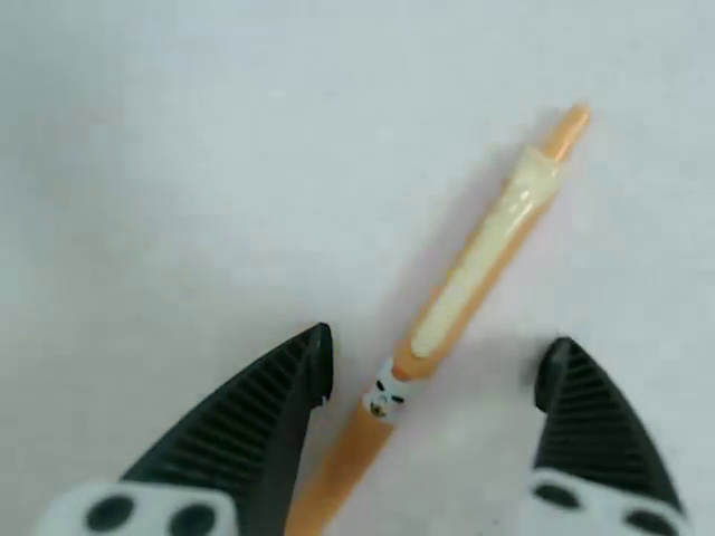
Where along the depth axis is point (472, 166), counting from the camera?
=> 12.3 centimetres.
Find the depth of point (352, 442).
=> 14.2 centimetres.
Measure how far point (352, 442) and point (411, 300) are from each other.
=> 4.5 centimetres.
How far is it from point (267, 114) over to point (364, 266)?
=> 4.5 centimetres.
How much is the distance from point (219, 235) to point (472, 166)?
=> 6.8 centimetres.
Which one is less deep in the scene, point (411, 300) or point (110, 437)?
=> Point (411, 300).
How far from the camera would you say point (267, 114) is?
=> 12.5 centimetres.
